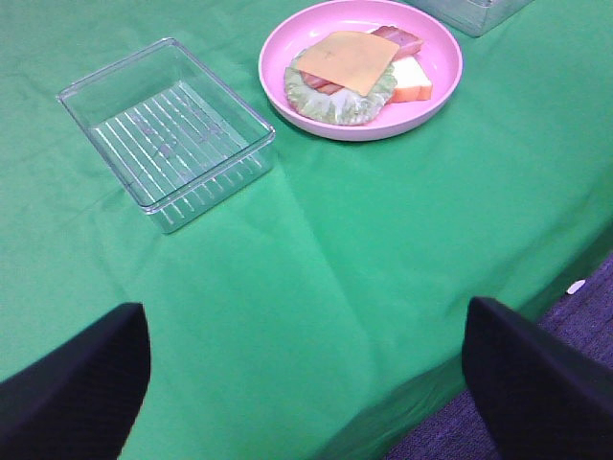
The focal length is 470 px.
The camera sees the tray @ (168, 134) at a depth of nineteen inches.
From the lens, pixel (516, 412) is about four inches away.
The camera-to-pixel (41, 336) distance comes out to fifteen inches.
